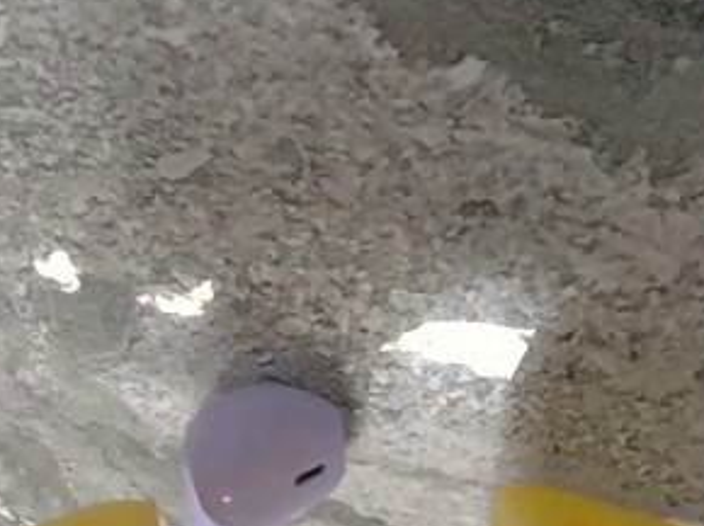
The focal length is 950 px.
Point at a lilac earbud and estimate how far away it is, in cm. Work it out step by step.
Position in the image: (265, 444)
Edge pixels: (185, 490), (331, 490)
Span in the image = 331 - 185 = 146 px
Real span ~ 1.5 cm
Distance from the camera = focal length * real span / span in the image = 950 * 1.5 / 146 = 9.8 cm
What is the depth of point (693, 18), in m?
0.076
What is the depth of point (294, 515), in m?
0.100
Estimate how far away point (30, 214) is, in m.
0.102
